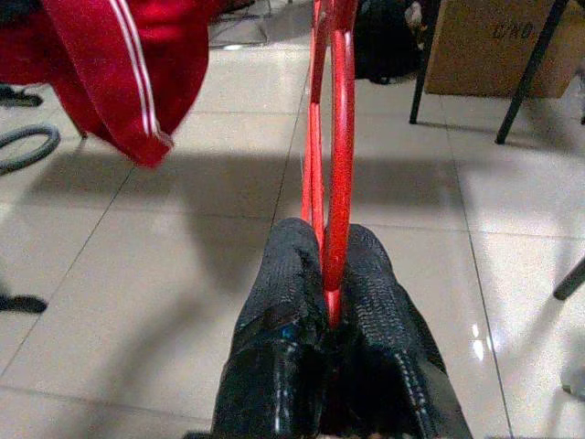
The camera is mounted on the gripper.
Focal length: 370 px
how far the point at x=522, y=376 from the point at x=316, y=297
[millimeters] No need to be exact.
897 millimetres

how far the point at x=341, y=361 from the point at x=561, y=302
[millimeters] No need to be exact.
1005 millimetres

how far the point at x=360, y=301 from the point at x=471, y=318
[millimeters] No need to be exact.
903 millimetres

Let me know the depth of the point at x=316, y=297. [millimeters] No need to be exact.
64 millimetres

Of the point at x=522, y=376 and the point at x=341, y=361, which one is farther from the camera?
The point at x=522, y=376

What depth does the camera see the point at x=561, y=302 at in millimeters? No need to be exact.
843 millimetres

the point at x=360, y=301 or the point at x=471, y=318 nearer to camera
The point at x=360, y=301

